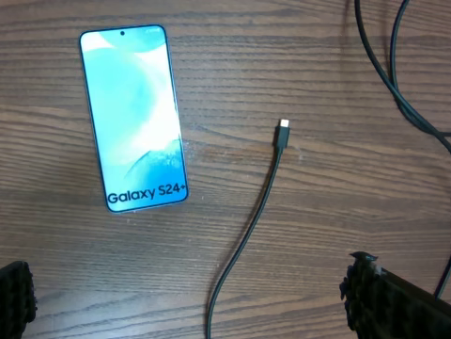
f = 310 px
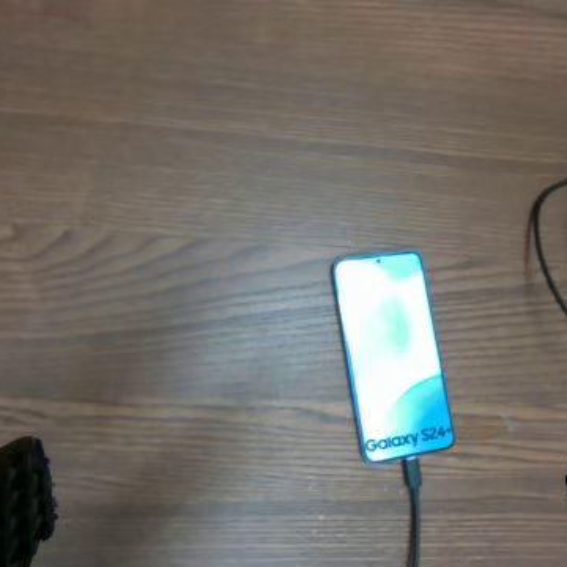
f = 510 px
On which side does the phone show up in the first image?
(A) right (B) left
B
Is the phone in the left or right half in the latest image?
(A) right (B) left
A
